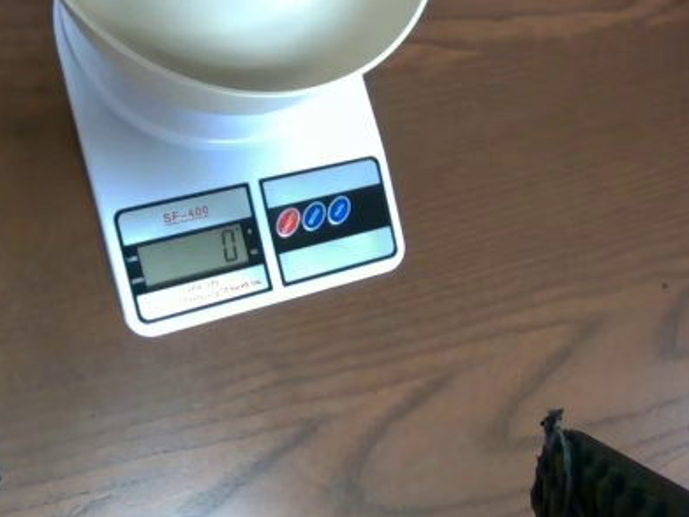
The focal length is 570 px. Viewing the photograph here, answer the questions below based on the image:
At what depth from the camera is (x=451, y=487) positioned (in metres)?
0.33

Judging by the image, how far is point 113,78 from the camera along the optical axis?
9.56 inches

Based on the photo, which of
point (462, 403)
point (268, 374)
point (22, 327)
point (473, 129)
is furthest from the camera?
point (473, 129)

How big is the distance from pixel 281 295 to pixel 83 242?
102 mm

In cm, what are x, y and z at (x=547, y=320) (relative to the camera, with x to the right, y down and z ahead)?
(12.1, 3.7, 36.6)

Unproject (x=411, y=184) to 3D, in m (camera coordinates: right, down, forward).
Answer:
(0.038, -0.043, 0.343)

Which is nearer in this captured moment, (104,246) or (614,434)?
(104,246)

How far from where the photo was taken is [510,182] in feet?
1.21

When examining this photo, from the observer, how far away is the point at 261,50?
27.8 centimetres

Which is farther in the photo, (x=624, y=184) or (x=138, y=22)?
(x=624, y=184)

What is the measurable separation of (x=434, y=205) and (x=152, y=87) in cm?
18.7

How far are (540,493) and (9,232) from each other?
25.3cm

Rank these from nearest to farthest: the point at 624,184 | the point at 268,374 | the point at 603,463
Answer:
the point at 603,463, the point at 268,374, the point at 624,184

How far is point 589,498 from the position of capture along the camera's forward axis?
8.8 cm

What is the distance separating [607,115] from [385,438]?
263 mm

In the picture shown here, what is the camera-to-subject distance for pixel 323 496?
299mm

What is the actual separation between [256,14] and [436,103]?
0.13m

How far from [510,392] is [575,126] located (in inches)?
7.06

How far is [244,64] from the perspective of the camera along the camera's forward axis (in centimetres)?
27.3

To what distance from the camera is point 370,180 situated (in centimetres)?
31.1

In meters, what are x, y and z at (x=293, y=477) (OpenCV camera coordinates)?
(-0.027, 0.113, 0.294)

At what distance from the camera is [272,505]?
0.29 metres
